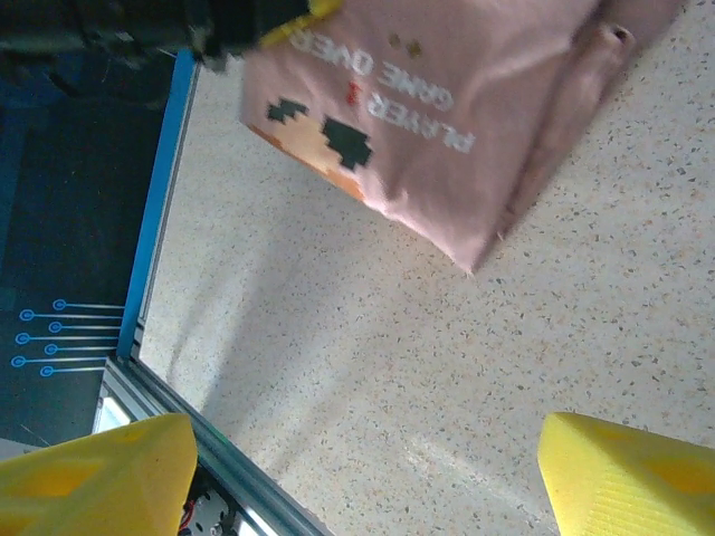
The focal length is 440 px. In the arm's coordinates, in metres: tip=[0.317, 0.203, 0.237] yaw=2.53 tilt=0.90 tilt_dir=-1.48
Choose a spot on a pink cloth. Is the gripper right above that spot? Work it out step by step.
Pink cloth: at (463, 99)
Spot straight below the gripper: (600, 380)
Error right in the image ≈ -0.054 m
Error up in the image ≈ 0.182 m
Image right, in the arm's axes = (cos(yaw), sin(yaw)) = (cos(2.53), sin(2.53)) = (-0.819, 0.574)
Image up, in the arm's axes = (-sin(yaw), cos(yaw)) = (-0.574, -0.819)
Move = error right * image right + error up * image up = -0.054 * (-0.819, 0.574) + 0.182 * (-0.574, -0.819) = (-0.060, -0.180) m
Target = tip + move = (0.317, 0.203) + (-0.060, -0.180) = (0.257, 0.023) m
Length of the move = sqrt((-0.060)^2 + (-0.180)^2) = 0.190 m
Lined up (within 0.02 m)? 0.190 >= 0.02, so no
